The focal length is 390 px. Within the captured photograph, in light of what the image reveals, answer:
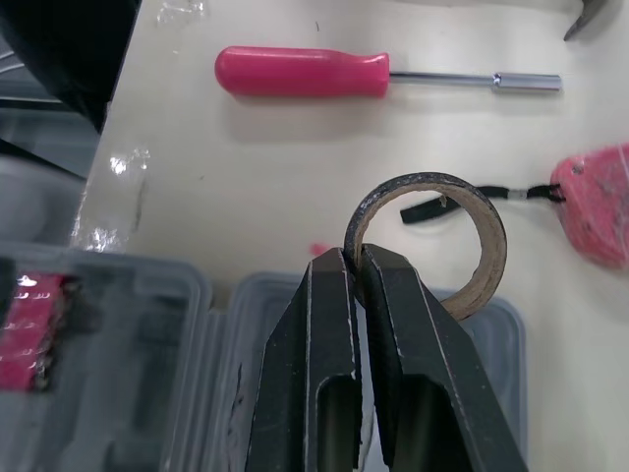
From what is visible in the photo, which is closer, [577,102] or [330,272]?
[330,272]

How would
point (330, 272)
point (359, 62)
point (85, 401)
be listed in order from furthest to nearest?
point (359, 62), point (85, 401), point (330, 272)

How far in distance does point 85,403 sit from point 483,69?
0.814ft

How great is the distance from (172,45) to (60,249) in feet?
0.411

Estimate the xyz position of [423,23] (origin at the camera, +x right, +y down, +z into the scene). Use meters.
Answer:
(0.060, -0.119, 0.213)

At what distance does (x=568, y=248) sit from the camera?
18.5 centimetres

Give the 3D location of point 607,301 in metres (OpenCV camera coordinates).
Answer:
(0.138, 0.031, 0.178)

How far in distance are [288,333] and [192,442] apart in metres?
0.109

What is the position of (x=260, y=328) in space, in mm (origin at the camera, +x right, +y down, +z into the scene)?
(-23, 39, 160)

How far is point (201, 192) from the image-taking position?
19.1cm

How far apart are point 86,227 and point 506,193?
20.6cm

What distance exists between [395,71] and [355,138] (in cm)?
4.6

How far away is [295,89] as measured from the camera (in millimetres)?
191

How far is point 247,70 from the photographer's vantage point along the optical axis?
18.4cm

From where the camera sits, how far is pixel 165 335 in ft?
0.519

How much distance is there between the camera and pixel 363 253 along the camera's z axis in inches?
3.63

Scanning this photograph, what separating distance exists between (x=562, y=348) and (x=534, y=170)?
0.087 m

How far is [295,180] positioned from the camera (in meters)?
0.192

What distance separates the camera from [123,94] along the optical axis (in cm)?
20.5

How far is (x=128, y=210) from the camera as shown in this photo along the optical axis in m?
0.188

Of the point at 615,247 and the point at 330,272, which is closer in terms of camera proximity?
the point at 330,272

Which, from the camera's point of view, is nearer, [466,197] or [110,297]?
[466,197]

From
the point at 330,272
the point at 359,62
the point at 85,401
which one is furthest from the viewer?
the point at 359,62
